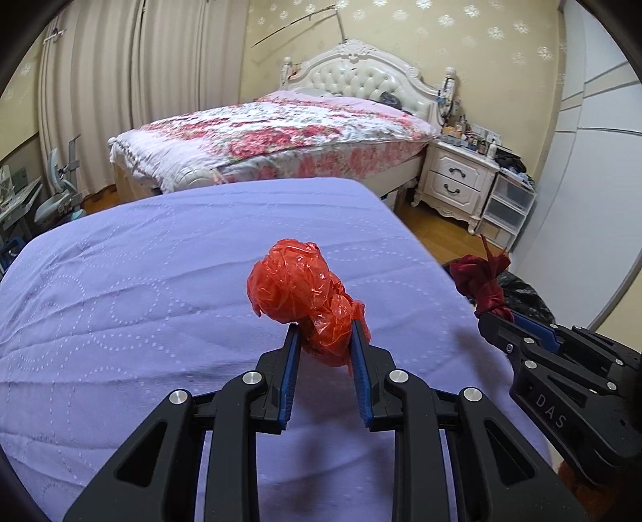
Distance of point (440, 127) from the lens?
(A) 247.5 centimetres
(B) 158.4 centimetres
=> B
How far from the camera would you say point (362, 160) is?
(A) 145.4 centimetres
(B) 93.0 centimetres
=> B
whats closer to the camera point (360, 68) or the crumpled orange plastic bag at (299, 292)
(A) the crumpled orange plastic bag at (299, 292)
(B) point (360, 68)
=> A
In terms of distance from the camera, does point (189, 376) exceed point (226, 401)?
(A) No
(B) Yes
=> B
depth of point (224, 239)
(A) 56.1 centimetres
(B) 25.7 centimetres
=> B
